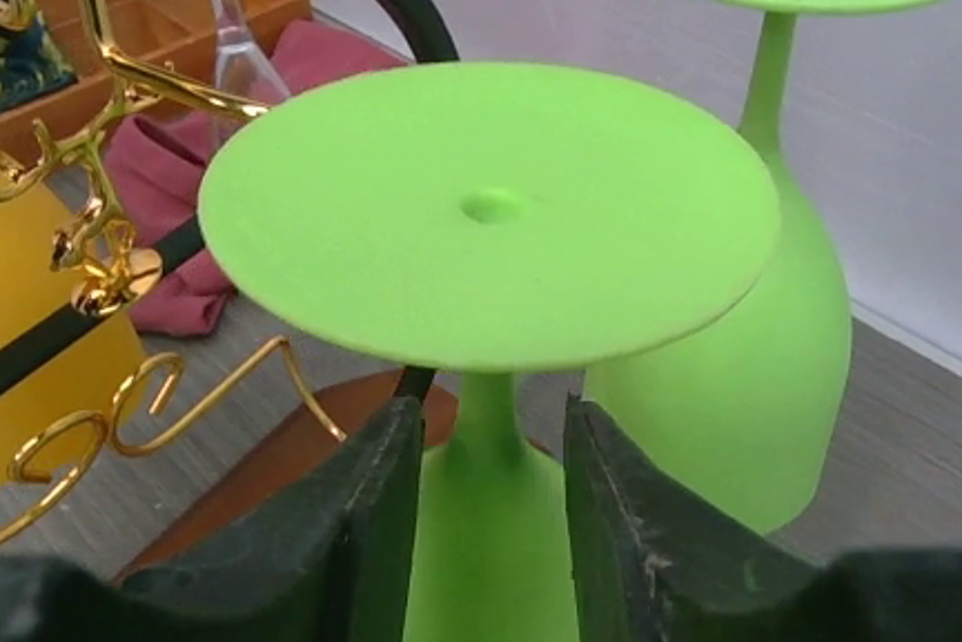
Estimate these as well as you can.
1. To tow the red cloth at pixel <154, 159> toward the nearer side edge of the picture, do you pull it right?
No.
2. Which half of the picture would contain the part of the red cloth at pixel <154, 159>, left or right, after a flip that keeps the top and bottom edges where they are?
Right.
